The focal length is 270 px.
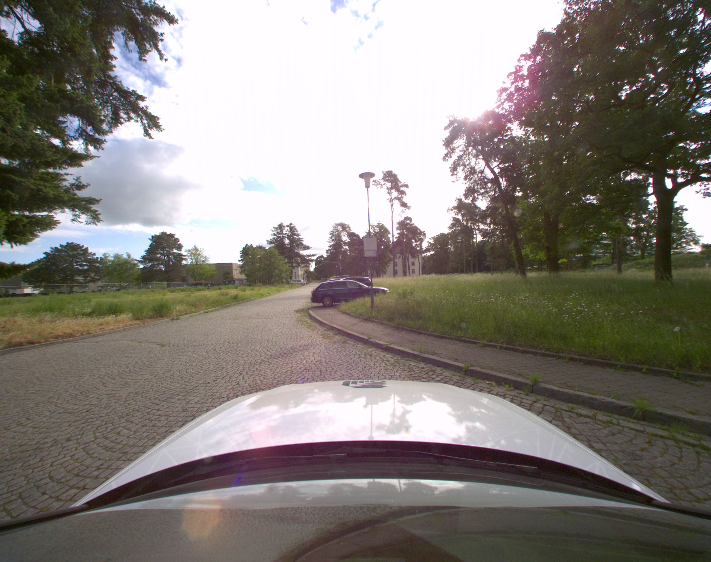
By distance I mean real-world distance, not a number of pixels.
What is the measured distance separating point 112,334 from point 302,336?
693cm

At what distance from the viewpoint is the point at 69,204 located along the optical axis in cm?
847

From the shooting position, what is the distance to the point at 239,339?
7.05 metres

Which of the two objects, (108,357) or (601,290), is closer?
(108,357)

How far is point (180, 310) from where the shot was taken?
46.2ft

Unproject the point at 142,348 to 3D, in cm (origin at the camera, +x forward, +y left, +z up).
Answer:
(651, 533, -165)

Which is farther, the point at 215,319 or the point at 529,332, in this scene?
the point at 215,319

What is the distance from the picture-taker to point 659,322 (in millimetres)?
5730

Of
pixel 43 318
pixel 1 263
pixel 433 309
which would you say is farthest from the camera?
pixel 43 318

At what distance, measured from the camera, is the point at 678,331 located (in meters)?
4.23

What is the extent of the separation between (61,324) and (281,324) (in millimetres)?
7311

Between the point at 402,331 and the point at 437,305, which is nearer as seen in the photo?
the point at 402,331

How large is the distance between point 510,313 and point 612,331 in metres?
1.69

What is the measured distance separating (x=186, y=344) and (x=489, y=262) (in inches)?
1192

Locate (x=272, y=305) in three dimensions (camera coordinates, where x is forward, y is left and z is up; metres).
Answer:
(17.02, 5.65, -1.62)

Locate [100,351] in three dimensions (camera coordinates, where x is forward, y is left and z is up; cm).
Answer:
(628, 613, -168)

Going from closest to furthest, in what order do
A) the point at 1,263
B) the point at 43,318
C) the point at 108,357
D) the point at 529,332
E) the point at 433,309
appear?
the point at 529,332
the point at 108,357
the point at 433,309
the point at 1,263
the point at 43,318

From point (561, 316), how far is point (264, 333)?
7464 mm

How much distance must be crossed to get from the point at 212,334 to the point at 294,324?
250 centimetres

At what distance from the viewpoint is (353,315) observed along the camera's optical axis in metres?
10.3

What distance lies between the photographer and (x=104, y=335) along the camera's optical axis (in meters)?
8.95

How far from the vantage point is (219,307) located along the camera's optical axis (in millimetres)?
17258

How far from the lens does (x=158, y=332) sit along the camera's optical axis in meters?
8.70
